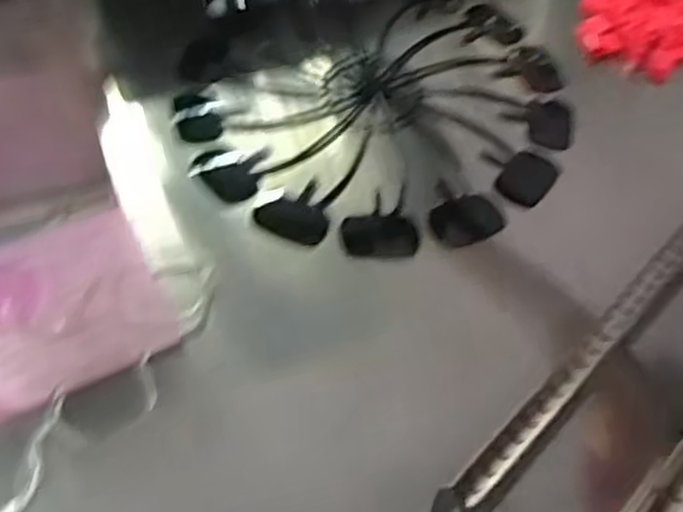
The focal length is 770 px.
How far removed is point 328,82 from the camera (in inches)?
25.70

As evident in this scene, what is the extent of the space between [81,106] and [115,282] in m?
0.193

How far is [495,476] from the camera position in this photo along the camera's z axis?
0.420 metres

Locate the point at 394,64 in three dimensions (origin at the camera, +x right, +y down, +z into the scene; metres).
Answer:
(0.046, -0.172, 0.667)

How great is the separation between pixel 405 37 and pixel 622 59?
7.75 inches

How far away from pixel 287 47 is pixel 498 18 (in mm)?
232

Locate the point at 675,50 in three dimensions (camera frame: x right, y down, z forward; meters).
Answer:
(0.295, -0.184, 0.673)

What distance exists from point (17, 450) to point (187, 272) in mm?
152

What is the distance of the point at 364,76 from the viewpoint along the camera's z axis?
65.8cm

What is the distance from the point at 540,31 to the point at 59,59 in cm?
45.0

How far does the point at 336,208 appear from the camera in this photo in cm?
58.3

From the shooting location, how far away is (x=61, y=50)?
63.4cm

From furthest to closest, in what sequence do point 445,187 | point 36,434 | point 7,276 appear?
point 445,187 > point 7,276 > point 36,434

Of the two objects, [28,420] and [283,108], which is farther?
[283,108]

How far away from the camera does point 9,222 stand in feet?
1.832

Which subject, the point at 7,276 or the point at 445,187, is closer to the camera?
the point at 7,276

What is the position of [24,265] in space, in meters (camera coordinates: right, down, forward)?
(-0.220, 0.004, 0.534)

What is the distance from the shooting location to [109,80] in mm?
648

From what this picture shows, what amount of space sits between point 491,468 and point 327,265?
222mm

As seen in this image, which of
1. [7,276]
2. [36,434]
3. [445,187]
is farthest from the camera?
[445,187]

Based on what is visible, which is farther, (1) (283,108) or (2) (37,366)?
(1) (283,108)

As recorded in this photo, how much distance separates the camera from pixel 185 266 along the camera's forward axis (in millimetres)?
549

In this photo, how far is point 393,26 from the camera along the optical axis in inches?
27.19
